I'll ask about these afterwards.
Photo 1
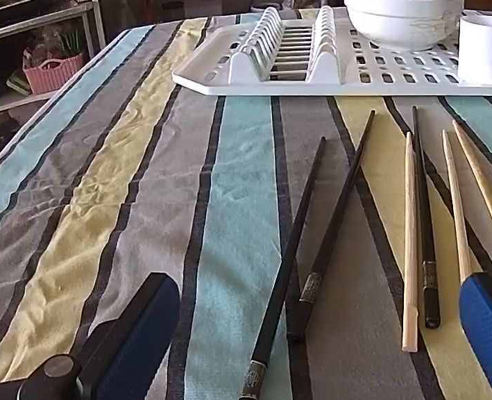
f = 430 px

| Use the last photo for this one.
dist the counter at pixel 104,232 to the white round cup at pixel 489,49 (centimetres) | 37.0 |
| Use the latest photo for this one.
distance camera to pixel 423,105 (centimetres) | 35.6 |
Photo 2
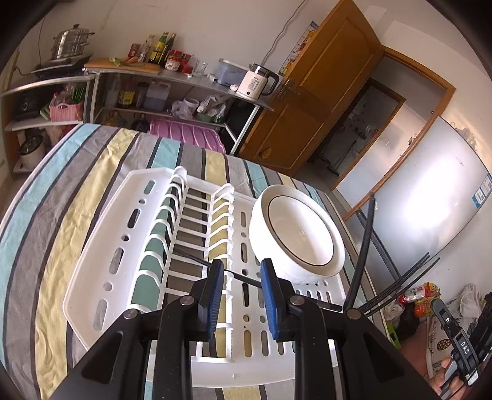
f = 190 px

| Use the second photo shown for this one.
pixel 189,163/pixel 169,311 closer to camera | pixel 169,311 |
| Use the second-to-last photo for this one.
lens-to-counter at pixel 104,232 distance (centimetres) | 25.9 |
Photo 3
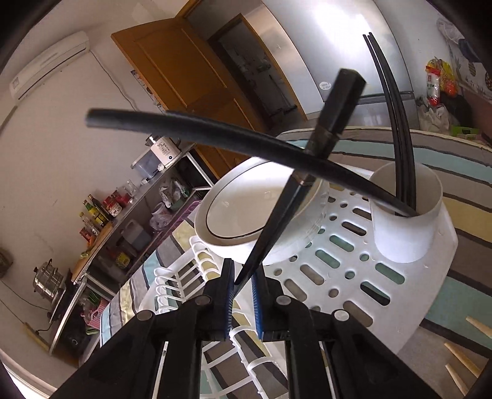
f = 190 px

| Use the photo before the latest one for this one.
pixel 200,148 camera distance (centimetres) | 40.0 |
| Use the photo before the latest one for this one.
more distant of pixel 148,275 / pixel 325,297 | pixel 325,297 |
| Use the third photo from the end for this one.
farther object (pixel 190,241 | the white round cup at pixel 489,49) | white round cup at pixel 489,49 |
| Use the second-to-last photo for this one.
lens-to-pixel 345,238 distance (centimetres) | 46.5 |
